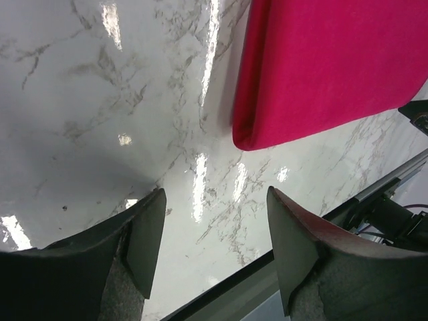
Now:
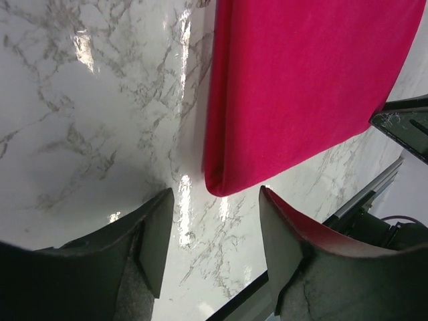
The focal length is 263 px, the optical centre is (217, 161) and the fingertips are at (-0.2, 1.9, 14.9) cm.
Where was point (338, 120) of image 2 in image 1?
[375, 87]
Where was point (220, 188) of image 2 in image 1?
[248, 142]
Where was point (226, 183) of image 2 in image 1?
[254, 137]
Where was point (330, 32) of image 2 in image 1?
out of view
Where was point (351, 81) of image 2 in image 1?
[396, 45]
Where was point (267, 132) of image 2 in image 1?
[303, 85]
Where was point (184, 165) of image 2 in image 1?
[212, 114]
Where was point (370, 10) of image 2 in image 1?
out of view
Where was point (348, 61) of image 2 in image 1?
[397, 20]
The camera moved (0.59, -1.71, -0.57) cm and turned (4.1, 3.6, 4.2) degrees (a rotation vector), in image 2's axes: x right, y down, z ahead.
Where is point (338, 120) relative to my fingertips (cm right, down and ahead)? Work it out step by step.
Match in image 1: (375, 87)
Lens distortion: small
Corrected for the turn = (375, 87) rotated by (-4.1, -3.6, -4.2) degrees = (346, 99)
Parallax in y = 99 − 120 = -21 px
Pixels from centre = 99 − 161 = -62 px
Depth = (focal length × move down − pixels from centre × move ahead) / parallax = (263 × (-1.71) − (-62) × (-0.57)) / (-21) = (-449.73 − 35.34) / (-21) = -485.07 / (-21) = 23.1 cm
Right of the camera = (x − centre x) × depth / focal length = (338 − 217) × 23.1 / 263 = 10.6 cm
Down from the camera = (y − centre y) × depth / focal length = (120 − 161) × 23.1 / 263 = -3.6 cm
Offset = (right, down, depth) − fingertips = (10.6, -3.6, 23.1) − (-0.2, 1.9, 14.9) = (10.8, -5.5, 8.2) cm
Between the fingers? no
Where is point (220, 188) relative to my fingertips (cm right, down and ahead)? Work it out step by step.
Match in image 1: (248, 142)
Lens distortion: small
Corrected for the turn = (248, 142) rotated by (-4.1, -3.6, -4.2) degrees = (231, 159)
Parallax in y = 159 − 188 = -29 px
Pixels from centre = 159 − 161 = -2 px
Depth = (focal length × move down − pixels from centre × move ahead) / parallax = (263 × (-1.71) − (-2) × (-0.57)) / (-29) = (-449.73 − 1.14) / (-29) = -450.87 / (-29) = 15.5 cm
Right of the camera = (x − centre x) × depth / focal length = (220 − 217) × 15.5 / 263 = 0.2 cm
Down from the camera = (y − centre y) × depth / focal length = (188 − 161) × 15.5 / 263 = 1.6 cm
Offset = (right, down, depth) − fingertips = (0.2, 1.6, 15.5) − (-0.2, 1.9, 14.9) = (0.4, -0.3, 0.6) cm
Between the fingers? maybe
